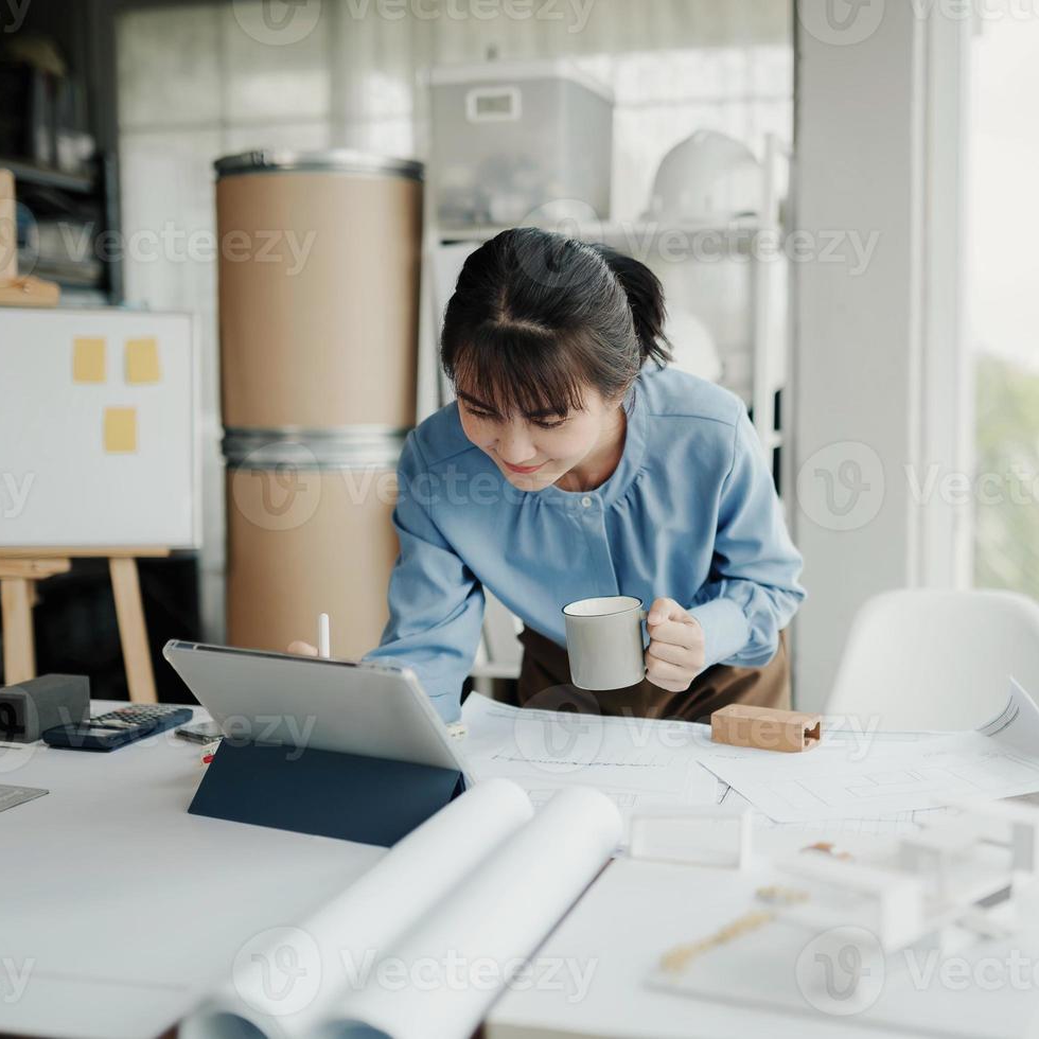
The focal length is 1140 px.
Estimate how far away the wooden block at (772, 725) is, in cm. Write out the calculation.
Edges: (710, 722), (821, 736)
Actual size: about 12.5 cm
Size in pixels = sqrt((821 - 710)^2 + (736 - 722)^2) = 112 px
Depth = focal length * actual size / size in pixels = 1140 * 12.5 / 112 = 127.2 cm
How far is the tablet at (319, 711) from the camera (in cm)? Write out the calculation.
Edges: (164, 649), (473, 778)
Actual size: about 29.8 cm
Size in pixels = sqrt((473 - 164)^2 + (778 - 649)^2) = 335 px
Depth = focal length * actual size / size in pixels = 1140 * 29.8 / 335 = 101.4 cm
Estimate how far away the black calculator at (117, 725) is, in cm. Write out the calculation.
Edges: (50, 747), (187, 707)
Actual size: about 16.8 cm
Size in pixels = sqrt((187 - 50)^2 + (747 - 707)^2) = 143 px
Depth = focal length * actual size / size in pixels = 1140 * 16.8 / 143 = 133.9 cm
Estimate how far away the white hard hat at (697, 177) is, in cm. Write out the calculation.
Edges: (653, 178), (763, 177)
Actual size: about 26.1 cm
Size in pixels = sqrt((763 - 653)^2 + (178 - 177)^2) = 110 px
Depth = focal length * actual size / size in pixels = 1140 * 26.1 / 110 = 270.5 cm
